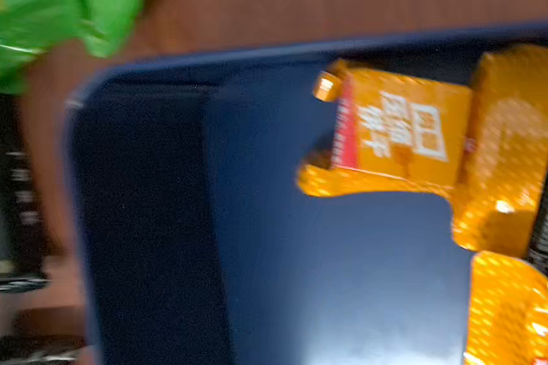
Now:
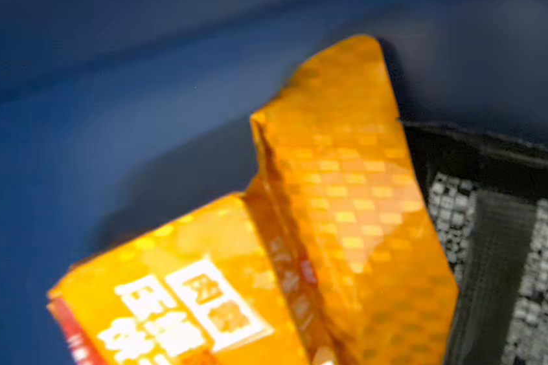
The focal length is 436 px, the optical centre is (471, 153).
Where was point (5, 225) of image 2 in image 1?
[297, 135]
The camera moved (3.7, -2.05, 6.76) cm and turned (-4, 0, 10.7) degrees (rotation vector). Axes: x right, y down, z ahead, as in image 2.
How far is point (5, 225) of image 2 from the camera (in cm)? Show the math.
Match in image 1: (297, 135)
Lens distortion: small
With the camera's turn undone = (297, 135) rotated by (4, 0, -10.7) degrees = (293, 137)
Disparity in x = 293 - 5 = 288 px
Pixels from centre = 293 - 471 = -178 px
Depth = (focal length * move right - pixels from centre * move ahead) / disparity = (436 * 3.7 - (-178) * 6.76) / 288 = (1613.2 - (-1203.28)) / 288 = 2816.48 / 288 = 9.8 cm
